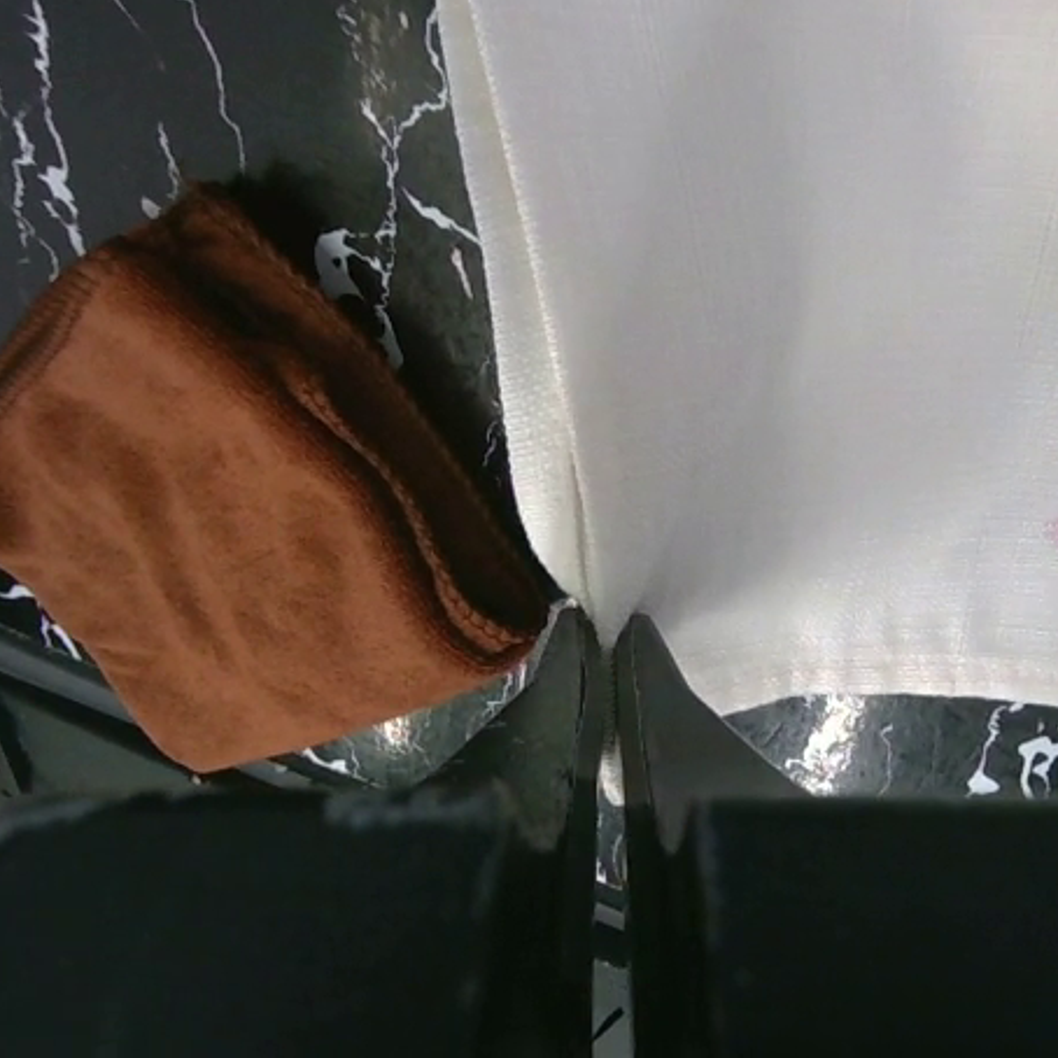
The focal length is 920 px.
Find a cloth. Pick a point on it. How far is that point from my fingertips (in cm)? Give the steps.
Where the fingertips would meet: at (611, 627), depth: about 14.9 cm
Cloth: at (189, 457), depth: about 24.2 cm
Ahead = object depth - fingertip depth = 24.2 - 14.9 = 9.3 cm
Right of the fingertips: about -11.3 cm
Down from the fingertips: about -3.3 cm
Total distance = sqrt(ahead^2 + right^2 + down^2) = sqrt(9.3^2 + (-11.3)^2 + (-3.3)^2) = 15.0 cm
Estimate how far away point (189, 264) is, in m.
0.209
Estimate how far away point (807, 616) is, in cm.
20.2
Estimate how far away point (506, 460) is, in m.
0.231
